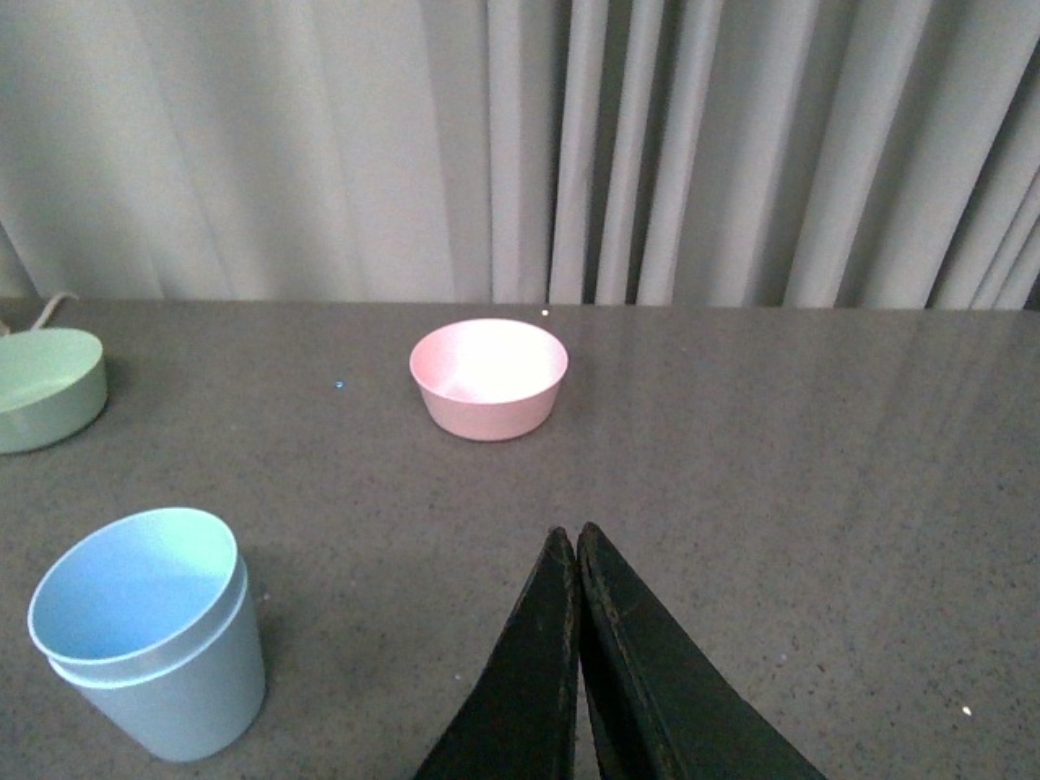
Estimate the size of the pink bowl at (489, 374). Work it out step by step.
Actual size: about 11.1 cm
Edges: (416, 380), (559, 380)
Size in pixels = 559 - 416 = 143 px
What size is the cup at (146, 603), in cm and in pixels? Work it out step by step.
Actual size: about 11.0 cm
Edges: (83, 540), (256, 714)
Size in pixels = sqrt((256 - 83)^2 + (714 - 540)^2) = 245 px
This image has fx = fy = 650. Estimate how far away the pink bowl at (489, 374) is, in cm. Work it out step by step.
Distance from the camera = focal length * actual size / size in pixels = 650 * 11.1 / 143 = 50.5 cm
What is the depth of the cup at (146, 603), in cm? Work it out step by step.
Distance from the camera = focal length * actual size / size in pixels = 650 * 11.0 / 245 = 29.2 cm
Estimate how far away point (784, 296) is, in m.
0.70
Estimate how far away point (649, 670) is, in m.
0.07
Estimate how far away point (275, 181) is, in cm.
62.6
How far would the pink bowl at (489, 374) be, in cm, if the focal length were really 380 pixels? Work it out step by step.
Distance from the camera = focal length * actual size / size in pixels = 380 * 11.1 / 143 = 29.5 cm
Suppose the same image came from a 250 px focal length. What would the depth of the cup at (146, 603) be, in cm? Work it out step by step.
Distance from the camera = focal length * actual size / size in pixels = 250 * 11.0 / 245 = 11.2 cm
